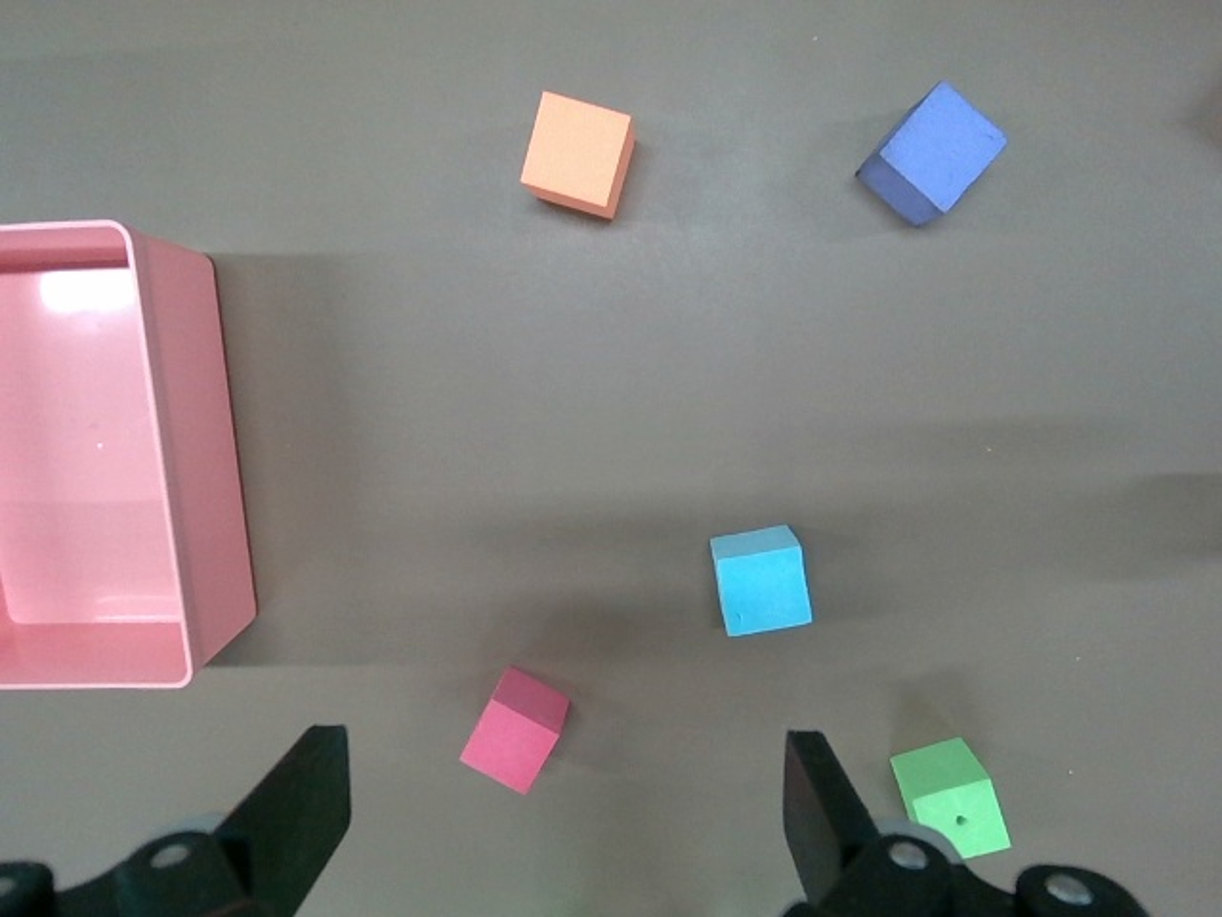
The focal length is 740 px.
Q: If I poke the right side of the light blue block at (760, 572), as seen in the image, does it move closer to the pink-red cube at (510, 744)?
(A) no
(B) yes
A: B
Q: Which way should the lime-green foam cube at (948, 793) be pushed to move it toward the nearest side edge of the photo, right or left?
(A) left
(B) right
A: B
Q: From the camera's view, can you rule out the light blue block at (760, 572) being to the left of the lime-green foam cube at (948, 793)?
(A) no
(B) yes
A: A
